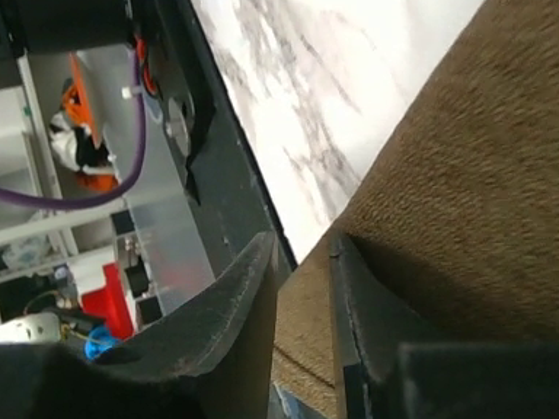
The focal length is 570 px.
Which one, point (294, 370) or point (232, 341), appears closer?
point (232, 341)

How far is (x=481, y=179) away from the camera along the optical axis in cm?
9.0

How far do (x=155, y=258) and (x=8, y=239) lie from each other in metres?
1.472

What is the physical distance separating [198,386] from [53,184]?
6.973ft

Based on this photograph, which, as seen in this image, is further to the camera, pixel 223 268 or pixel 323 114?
pixel 223 268

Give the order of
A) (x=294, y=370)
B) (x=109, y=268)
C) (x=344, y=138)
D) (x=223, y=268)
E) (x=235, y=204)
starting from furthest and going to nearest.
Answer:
1. (x=109, y=268)
2. (x=223, y=268)
3. (x=235, y=204)
4. (x=294, y=370)
5. (x=344, y=138)

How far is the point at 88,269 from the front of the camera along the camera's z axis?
2165 mm

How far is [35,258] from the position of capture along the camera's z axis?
225.3 centimetres

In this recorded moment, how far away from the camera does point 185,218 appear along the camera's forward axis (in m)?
0.382

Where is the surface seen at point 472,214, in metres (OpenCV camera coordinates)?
(0.033, 0.001, 0.096)

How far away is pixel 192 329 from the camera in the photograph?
0.088 metres

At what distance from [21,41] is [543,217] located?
26.8cm

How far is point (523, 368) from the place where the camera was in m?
0.033

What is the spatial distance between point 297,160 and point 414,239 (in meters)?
0.071

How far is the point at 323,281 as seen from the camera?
0.492 feet

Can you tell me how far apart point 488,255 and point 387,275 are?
3.4 centimetres

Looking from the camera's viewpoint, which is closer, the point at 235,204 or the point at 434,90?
the point at 434,90

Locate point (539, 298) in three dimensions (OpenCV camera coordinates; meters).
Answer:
(0.041, 0.014, 0.088)

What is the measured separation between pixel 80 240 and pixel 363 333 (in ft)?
7.316

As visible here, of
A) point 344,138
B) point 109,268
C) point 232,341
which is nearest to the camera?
point 232,341

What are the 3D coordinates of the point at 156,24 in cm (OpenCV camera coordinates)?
(-5.9, -9.0, 27.6)

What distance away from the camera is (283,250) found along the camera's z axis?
0.221 meters

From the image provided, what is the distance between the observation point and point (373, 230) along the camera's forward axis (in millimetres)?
126
